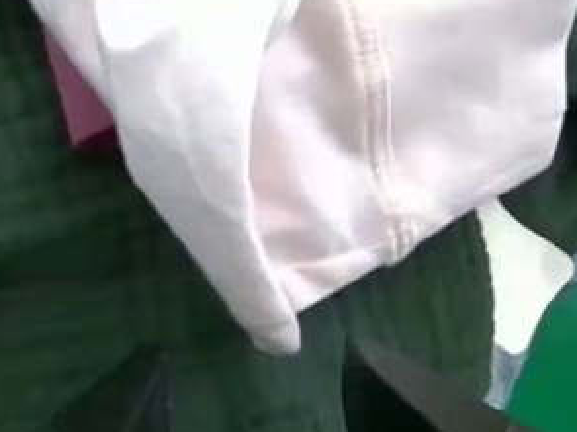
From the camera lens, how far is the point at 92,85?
0.100 m

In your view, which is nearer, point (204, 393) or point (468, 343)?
point (204, 393)

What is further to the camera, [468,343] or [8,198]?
[468,343]

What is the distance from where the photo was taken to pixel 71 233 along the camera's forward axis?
108 mm

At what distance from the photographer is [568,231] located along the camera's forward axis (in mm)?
202

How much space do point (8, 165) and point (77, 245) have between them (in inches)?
0.71

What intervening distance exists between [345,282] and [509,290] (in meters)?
0.074

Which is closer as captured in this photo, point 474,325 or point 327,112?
point 327,112

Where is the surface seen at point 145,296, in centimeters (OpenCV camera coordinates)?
(-2.7, 1.5, 11.6)

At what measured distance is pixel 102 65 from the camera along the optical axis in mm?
93

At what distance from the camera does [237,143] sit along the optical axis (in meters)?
0.091

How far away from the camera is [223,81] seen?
0.292ft

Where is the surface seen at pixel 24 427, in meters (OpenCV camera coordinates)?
(-0.044, 0.035, 0.099)

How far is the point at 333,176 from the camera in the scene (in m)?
0.123

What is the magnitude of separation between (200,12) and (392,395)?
5.9 cm

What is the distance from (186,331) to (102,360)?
0.017 metres

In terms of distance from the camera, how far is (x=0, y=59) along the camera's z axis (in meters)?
0.111

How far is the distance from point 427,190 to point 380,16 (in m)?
0.037

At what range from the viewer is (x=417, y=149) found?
5.23 inches

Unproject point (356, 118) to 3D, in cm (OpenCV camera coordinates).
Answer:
(1.2, -1.8, 12.2)

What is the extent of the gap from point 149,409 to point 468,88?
0.093 metres
